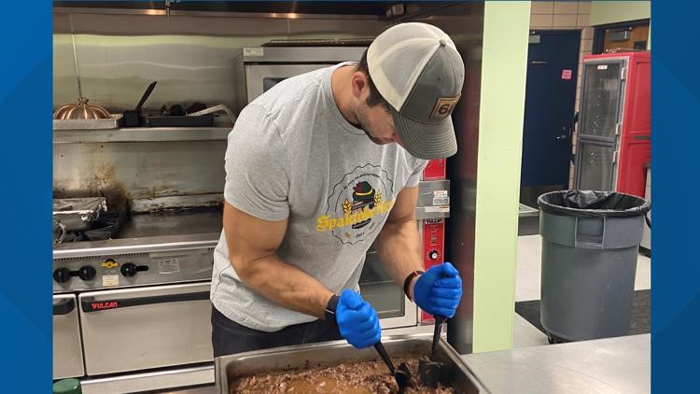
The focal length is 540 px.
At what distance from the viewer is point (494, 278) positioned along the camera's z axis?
2717 mm

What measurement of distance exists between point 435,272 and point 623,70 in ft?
13.8

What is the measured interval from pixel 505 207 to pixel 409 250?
3.71 ft

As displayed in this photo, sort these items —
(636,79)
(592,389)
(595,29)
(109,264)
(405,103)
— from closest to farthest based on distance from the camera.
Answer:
(405,103), (592,389), (109,264), (636,79), (595,29)

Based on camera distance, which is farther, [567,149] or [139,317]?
[567,149]

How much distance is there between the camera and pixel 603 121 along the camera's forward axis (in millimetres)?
5230

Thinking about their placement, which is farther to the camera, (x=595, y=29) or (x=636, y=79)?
(x=595, y=29)

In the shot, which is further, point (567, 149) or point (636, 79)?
point (567, 149)

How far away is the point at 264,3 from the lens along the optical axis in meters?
3.09

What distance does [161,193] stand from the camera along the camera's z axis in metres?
3.16

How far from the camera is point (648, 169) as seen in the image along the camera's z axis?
4.89 m

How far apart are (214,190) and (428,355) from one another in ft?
7.04

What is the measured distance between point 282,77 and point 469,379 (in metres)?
1.78

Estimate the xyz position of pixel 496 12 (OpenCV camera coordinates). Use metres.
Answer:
(0.65, -0.81, 2.39)

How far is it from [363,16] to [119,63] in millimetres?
1438

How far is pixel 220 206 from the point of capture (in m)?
3.15

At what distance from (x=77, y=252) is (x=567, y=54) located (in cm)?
551

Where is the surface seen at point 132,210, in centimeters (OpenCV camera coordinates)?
(-124, 8, 309)

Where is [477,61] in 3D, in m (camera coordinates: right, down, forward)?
(0.59, -0.63, 2.49)

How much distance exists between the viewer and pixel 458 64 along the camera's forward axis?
1.12 meters

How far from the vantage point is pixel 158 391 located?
2.59 meters

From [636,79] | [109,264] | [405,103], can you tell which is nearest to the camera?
[405,103]

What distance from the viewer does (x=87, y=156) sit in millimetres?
3010
